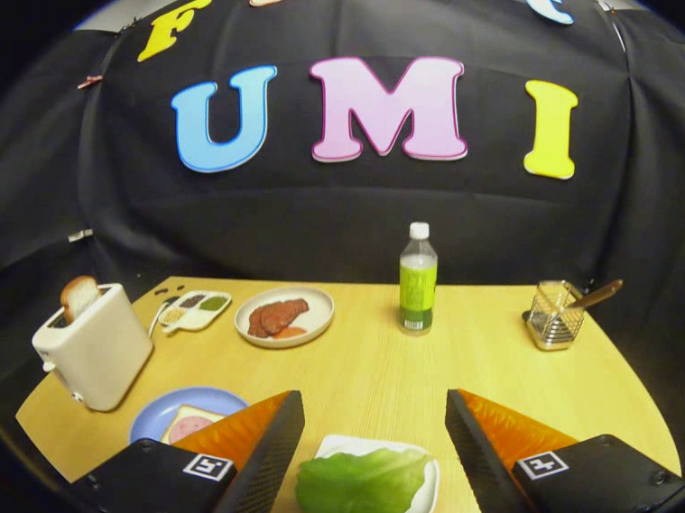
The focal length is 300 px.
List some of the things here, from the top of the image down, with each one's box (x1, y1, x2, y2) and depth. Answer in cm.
- colorful foam letter: [310, 57, 467, 161], 53.8 cm
- colorful foam letter: [171, 66, 277, 172], 61.3 cm
- colorful foam letter: [524, 80, 579, 179], 52.4 cm
- green bottle: [399, 223, 438, 334], 45.5 cm
- metal wire basket: [525, 280, 585, 351], 43.5 cm
- white round plate: [234, 286, 334, 349], 58.6 cm
- white divided sauce dish: [159, 290, 232, 334], 54.7 cm
- brown meat piece: [259, 298, 309, 336], 54.0 cm
- blue plate: [129, 387, 248, 444], 27.2 cm

